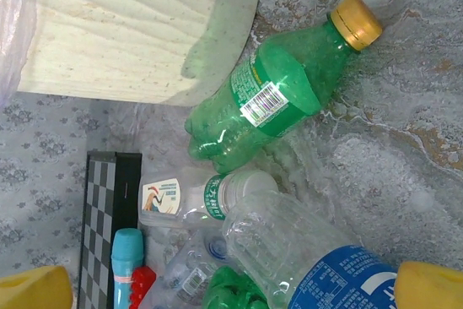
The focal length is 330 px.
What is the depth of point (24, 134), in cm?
63.9
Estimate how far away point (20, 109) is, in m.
0.635
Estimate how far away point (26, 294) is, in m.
0.075
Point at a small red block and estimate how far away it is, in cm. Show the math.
Pixel: (139, 286)
Endpoints: (130, 304), (148, 267)
Apparent size = √((148 − 130)² + (304 − 267)²) = 41 px
Actual size ≈ 6.0 cm
Distance = focal length × actual size ÷ apparent size = 330 × 6.0 ÷ 41 = 48.3 cm
